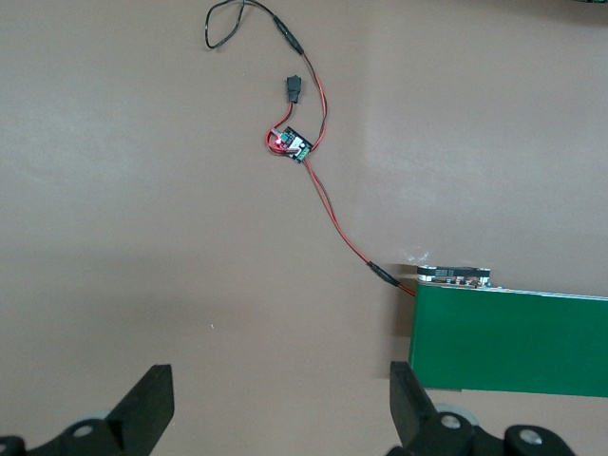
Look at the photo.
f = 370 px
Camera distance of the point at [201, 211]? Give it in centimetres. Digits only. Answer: 56.6
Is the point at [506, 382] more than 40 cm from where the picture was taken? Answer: Yep.
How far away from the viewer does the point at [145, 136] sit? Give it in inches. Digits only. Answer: 21.8
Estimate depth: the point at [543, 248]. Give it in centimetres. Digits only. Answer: 59.8
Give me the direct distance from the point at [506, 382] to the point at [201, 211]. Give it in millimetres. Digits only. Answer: 521
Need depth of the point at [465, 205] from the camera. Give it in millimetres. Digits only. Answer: 587
